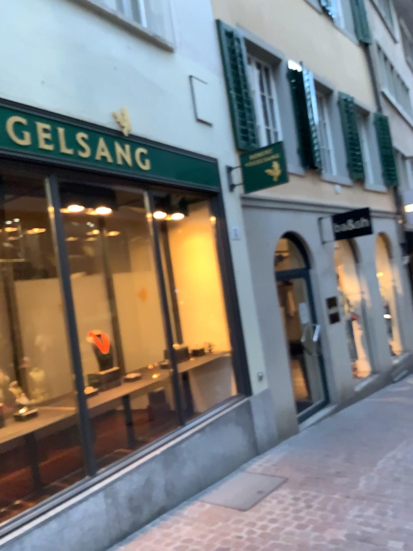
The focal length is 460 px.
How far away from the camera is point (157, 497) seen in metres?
3.65

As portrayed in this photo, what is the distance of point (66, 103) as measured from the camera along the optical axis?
349cm

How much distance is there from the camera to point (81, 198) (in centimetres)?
364

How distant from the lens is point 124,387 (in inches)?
153

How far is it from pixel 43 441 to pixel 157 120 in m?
3.20

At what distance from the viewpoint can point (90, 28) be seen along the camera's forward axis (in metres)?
3.81

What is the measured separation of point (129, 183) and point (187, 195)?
0.94m

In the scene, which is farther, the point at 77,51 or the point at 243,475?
the point at 243,475

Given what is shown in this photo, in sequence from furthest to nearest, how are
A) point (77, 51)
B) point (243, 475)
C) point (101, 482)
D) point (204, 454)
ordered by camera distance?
point (243, 475) → point (204, 454) → point (77, 51) → point (101, 482)

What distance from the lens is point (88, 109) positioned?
3662mm

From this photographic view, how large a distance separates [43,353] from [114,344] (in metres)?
0.60

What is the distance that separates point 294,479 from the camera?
4.30m

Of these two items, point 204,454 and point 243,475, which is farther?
point 243,475

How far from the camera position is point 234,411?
480cm

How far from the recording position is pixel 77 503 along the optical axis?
303cm

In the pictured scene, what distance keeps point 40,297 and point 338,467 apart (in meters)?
3.24

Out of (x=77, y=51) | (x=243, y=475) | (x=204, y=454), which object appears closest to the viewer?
(x=77, y=51)

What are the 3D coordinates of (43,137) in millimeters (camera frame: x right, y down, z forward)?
(-1152, -934, 3277)

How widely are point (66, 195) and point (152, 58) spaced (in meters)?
1.91

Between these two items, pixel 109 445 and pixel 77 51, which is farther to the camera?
pixel 109 445

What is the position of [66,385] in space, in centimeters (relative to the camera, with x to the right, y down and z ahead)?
(-122, 102, 407)

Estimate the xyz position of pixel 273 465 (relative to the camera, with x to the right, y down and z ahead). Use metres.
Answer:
(0.70, 2.02, 4.77)

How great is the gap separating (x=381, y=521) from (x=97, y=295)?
294 centimetres
